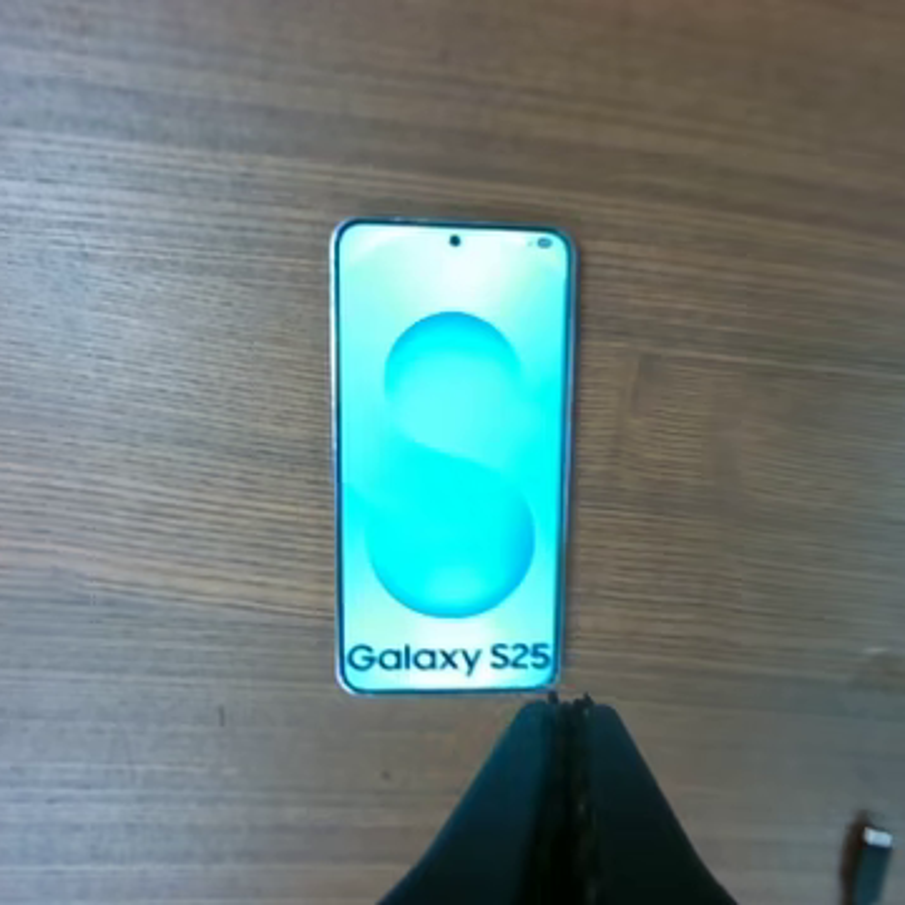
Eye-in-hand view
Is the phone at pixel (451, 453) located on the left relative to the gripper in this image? yes
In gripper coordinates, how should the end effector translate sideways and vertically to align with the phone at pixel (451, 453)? left by 3.8 cm; down by 3.6 cm
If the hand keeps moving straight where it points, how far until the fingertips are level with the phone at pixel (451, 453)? about 15.1 cm
